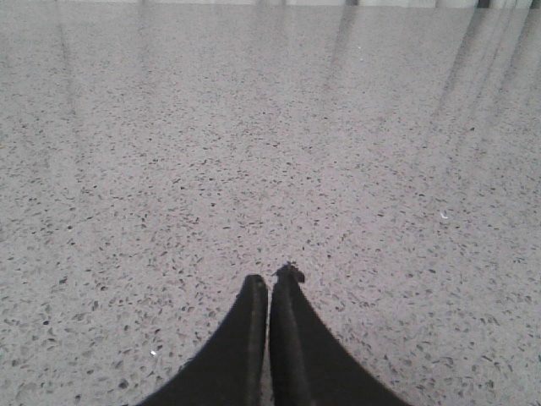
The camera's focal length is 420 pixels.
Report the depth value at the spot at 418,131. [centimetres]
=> 30 centimetres
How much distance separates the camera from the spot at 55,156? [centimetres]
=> 24 centimetres
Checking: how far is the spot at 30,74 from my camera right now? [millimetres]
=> 341 millimetres
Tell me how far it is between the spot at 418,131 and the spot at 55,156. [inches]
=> 9 inches
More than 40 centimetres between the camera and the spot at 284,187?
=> nope
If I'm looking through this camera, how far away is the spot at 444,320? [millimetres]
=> 166 millimetres
